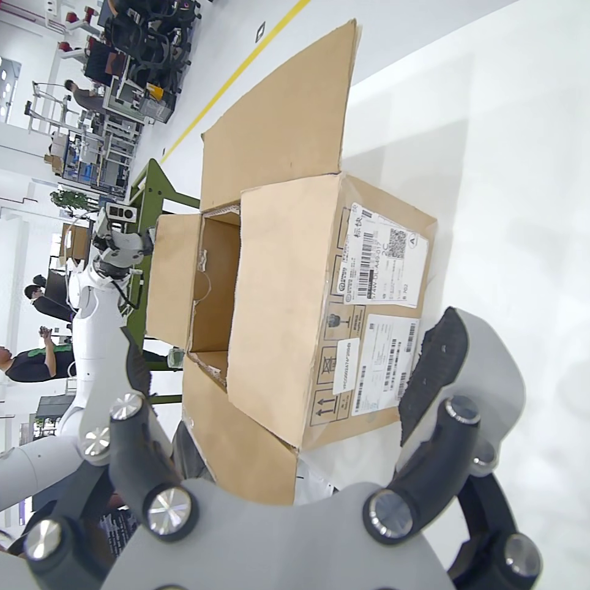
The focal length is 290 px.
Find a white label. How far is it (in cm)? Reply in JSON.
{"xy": [390, 337], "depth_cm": 29.3}
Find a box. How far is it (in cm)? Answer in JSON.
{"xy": [311, 349], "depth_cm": 23.8}
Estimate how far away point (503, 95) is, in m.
0.269
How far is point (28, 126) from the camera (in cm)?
449.9
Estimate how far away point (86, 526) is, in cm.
6.3
